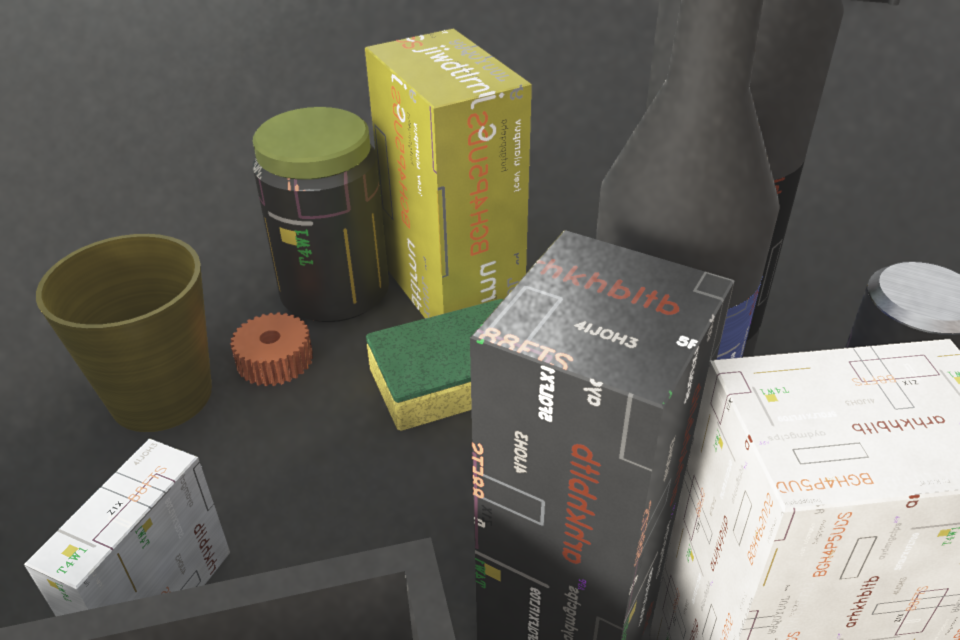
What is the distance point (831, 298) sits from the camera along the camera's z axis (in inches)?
23.88

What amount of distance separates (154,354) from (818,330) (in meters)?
0.429

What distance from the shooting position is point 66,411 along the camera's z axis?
0.528m

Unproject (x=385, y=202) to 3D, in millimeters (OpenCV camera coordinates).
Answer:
(-66, -82, 590)

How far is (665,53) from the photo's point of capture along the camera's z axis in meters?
0.418

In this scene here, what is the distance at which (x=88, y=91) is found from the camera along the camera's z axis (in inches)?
35.02

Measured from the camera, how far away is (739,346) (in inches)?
15.26

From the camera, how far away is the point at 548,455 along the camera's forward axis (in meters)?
0.295

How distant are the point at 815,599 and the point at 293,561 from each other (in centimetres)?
26.8

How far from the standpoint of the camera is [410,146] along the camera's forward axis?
20.14 inches

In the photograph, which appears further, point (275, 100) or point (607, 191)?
point (275, 100)

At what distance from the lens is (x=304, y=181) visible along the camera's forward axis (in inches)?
20.39

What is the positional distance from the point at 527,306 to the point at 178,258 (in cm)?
29.7

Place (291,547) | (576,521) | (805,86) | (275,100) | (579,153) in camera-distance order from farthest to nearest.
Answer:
(275,100) → (579,153) → (291,547) → (805,86) → (576,521)

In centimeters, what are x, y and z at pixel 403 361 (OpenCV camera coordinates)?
(-4.7, 2.5, 51.5)

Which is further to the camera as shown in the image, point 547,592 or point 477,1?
point 477,1

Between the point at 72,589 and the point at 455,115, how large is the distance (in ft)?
0.984
